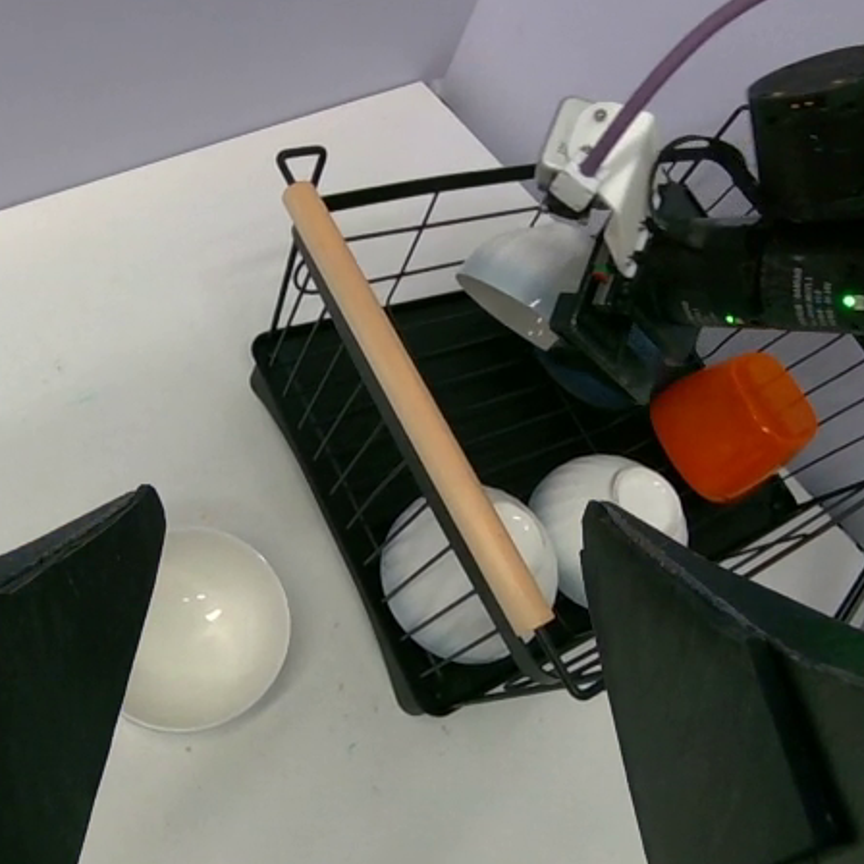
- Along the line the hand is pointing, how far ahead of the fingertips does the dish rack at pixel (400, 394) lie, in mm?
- Around 157 millimeters to go.
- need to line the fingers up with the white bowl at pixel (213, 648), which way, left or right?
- Left.
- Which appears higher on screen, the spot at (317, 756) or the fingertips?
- The fingertips are higher in the 2D image.
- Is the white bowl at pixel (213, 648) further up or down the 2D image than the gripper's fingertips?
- In the 2D image, the white bowl at pixel (213, 648) appears further down.
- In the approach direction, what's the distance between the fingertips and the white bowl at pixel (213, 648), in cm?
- About 10.7 centimeters, forward only.
